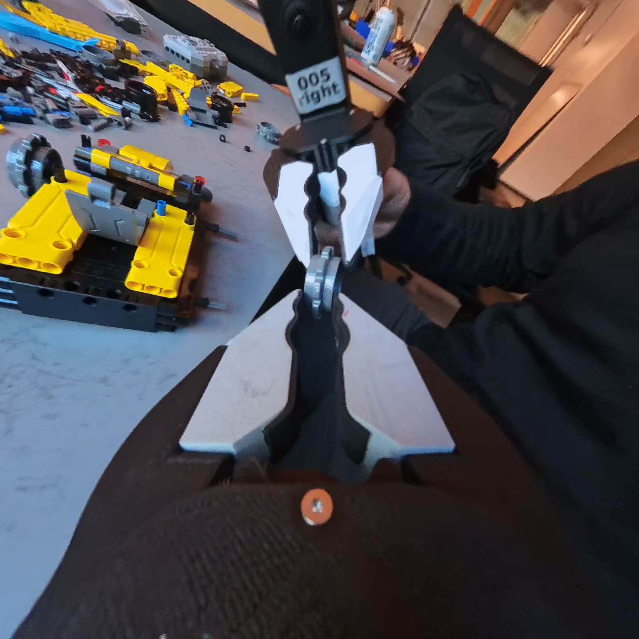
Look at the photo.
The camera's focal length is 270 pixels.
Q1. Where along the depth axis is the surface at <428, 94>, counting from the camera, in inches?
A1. 36.0 in

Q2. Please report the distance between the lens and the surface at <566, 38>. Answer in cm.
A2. 425.5 cm

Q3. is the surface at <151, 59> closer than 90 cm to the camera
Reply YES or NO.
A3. YES

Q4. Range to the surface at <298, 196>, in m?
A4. 0.170 m

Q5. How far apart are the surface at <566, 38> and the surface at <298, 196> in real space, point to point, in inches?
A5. 282.4 in

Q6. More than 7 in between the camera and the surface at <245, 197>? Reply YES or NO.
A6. YES

